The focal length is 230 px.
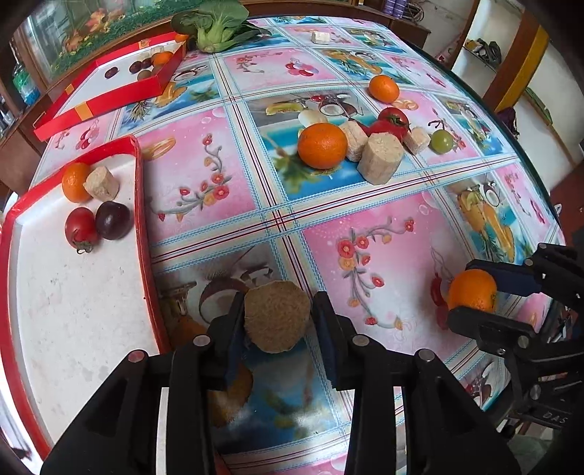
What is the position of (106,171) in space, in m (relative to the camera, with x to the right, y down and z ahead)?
(-0.136, -0.053, 0.131)

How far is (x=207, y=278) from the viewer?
13.2 cm

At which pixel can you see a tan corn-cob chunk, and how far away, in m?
(275, 316), 0.097 m

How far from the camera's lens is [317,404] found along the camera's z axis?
10.4 centimetres

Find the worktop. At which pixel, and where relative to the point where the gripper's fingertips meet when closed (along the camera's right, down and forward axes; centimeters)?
[382, 256], offset (6.8, -2.3, 0.9)

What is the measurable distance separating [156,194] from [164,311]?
0.294 feet

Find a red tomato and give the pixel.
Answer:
[80,229]

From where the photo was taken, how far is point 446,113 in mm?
222

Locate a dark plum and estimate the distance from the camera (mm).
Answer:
(112, 220), 119 mm

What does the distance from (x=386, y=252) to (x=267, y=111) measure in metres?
0.163

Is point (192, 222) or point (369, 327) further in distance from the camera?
point (192, 222)

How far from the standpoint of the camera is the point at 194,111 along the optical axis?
191 mm

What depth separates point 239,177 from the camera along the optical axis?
16.0 cm

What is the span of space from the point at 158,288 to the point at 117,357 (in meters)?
0.059

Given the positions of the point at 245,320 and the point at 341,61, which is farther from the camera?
the point at 341,61

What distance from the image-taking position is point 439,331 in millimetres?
119

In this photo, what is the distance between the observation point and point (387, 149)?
132mm

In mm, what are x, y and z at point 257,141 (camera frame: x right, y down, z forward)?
(-19, -81, 175)

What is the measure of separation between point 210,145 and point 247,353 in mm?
161

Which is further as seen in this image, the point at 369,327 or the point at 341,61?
the point at 341,61

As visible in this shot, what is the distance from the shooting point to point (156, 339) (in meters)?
0.091
